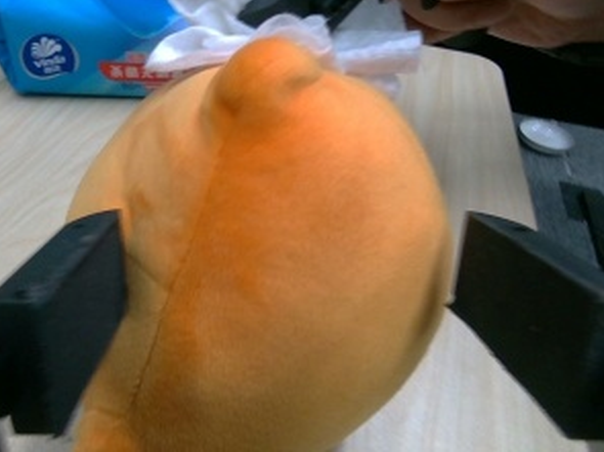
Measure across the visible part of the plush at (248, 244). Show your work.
True span ~ 6.8 cm
Edges: (125, 244), (449, 244)
Span in pixels = 449 - 125 = 324 px
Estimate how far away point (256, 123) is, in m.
0.080
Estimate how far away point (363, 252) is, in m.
0.082
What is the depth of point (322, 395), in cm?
8.3
